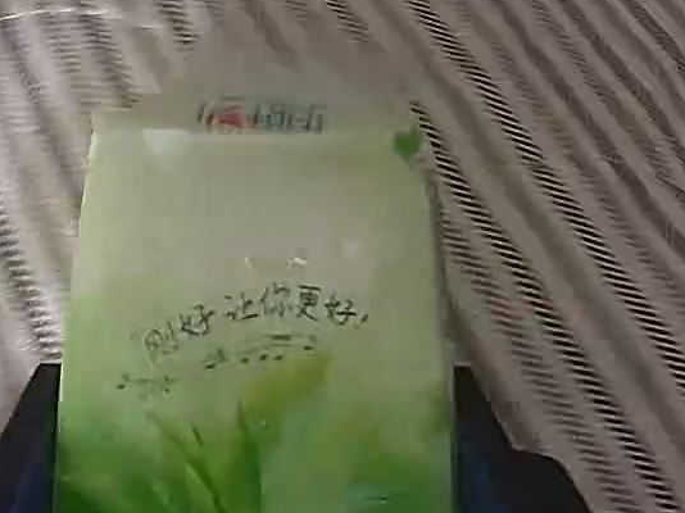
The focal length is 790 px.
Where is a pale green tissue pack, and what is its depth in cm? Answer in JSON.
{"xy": [254, 385], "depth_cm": 10.0}
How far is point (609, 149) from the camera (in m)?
0.144
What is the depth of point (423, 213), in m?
0.111
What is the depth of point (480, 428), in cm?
9.4
